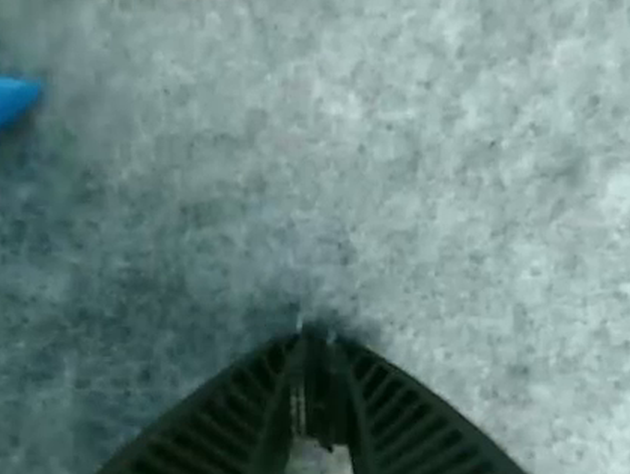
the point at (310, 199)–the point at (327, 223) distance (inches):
0.2
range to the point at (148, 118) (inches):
4.6
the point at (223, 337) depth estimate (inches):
4.7
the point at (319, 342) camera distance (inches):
4.6
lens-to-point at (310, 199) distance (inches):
4.5
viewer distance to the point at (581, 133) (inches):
4.3
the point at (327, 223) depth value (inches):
4.5
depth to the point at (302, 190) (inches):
4.5
